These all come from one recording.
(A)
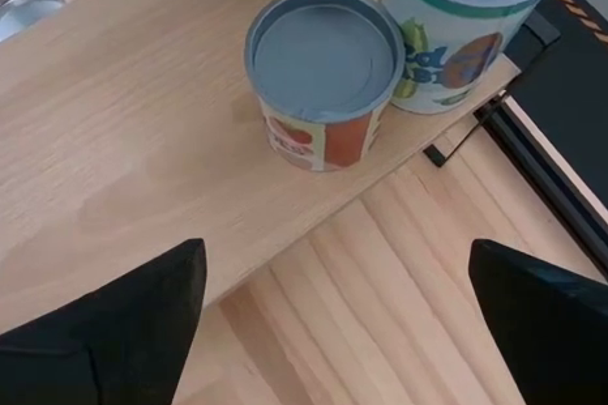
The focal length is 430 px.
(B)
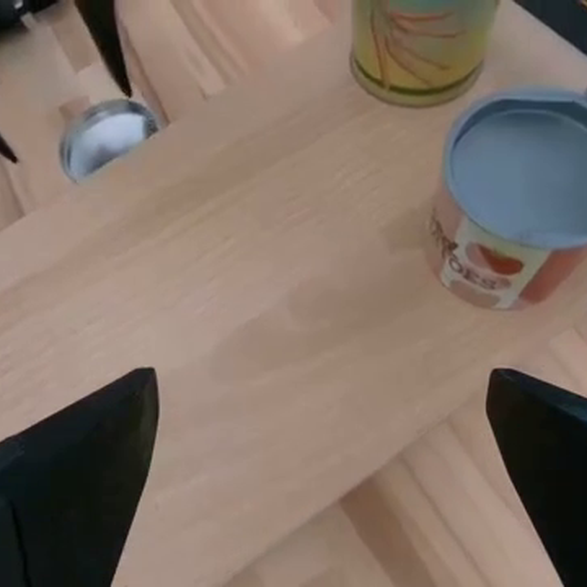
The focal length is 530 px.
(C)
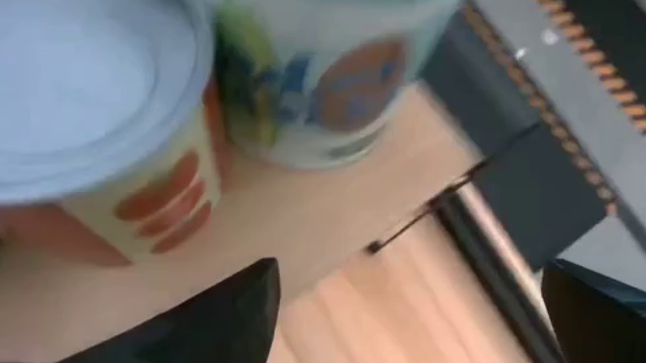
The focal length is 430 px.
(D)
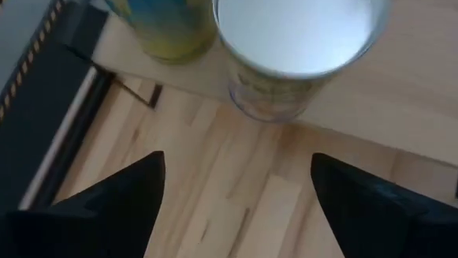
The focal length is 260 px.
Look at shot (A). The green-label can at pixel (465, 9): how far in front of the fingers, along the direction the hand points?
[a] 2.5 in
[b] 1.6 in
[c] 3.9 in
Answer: [a] 2.5 in
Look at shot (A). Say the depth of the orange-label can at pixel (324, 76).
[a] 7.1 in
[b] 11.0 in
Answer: [a] 7.1 in
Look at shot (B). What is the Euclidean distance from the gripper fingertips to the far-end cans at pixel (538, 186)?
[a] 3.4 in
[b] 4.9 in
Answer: [b] 4.9 in
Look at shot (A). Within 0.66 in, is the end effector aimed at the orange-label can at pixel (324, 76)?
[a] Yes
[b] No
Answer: [b] No
